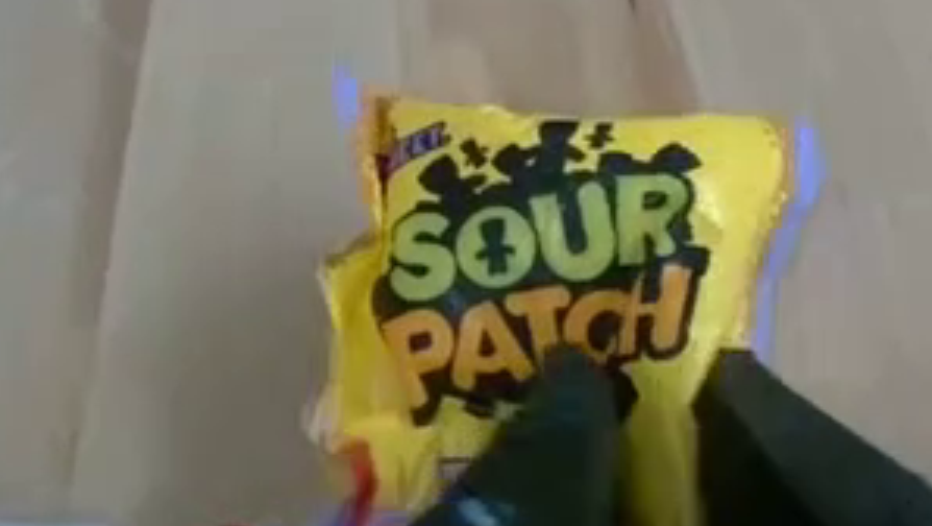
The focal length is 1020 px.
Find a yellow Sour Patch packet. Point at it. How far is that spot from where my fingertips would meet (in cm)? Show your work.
Where the fingertips would meet: pixel (672, 411), depth ≈ 10.9 cm
Yellow Sour Patch packet: pixel (570, 230), depth ≈ 10.0 cm
Forward = object depth - fingertip depth = 10.0 - 10.9 = -0.9 cm
Right of the fingertips ≈ -1.1 cm
Down from the fingertips ≈ -1.9 cm
Total distance = √(forward² + right² + down²) = √((-0.9)² + (-1.1)² + (-1.9)²) = 2.4 cm
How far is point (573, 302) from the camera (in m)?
0.10
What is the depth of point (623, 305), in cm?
9.7
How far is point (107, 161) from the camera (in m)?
0.14
